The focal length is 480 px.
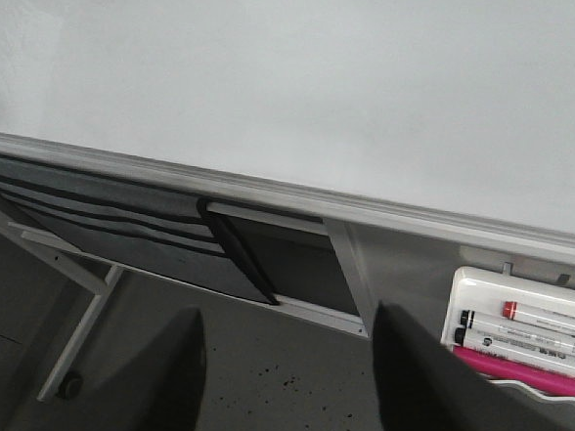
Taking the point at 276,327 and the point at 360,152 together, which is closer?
the point at 360,152

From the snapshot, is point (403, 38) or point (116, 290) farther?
point (116, 290)

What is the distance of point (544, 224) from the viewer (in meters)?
0.260

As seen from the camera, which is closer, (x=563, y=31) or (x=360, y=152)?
(x=563, y=31)

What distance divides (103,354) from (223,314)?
31.8 centimetres

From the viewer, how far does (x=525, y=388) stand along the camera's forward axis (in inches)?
13.91

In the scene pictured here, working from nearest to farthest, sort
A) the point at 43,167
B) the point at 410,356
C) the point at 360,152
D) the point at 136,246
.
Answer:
the point at 410,356 → the point at 360,152 → the point at 43,167 → the point at 136,246

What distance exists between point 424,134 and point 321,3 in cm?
9.1

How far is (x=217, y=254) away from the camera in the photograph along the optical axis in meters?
0.570

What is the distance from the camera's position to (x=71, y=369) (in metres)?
1.163

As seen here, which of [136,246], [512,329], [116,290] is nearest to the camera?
[512,329]

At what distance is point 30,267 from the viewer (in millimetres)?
1067

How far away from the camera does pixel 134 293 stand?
1.278m

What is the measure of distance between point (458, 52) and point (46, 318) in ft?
3.844

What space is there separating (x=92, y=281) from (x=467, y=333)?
3.243ft

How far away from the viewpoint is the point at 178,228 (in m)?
0.541

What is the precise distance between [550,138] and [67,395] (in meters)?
1.213

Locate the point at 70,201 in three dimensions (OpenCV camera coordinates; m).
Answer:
(-0.265, -0.017, 0.592)

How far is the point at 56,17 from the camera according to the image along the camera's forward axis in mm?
344

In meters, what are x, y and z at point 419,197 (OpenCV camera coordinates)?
(0.079, -0.011, 0.285)

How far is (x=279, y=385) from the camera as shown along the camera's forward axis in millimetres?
1069

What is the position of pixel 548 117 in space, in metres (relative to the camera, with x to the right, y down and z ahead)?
(0.127, -0.048, 0.234)

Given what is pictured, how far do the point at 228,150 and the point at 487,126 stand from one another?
16.7cm
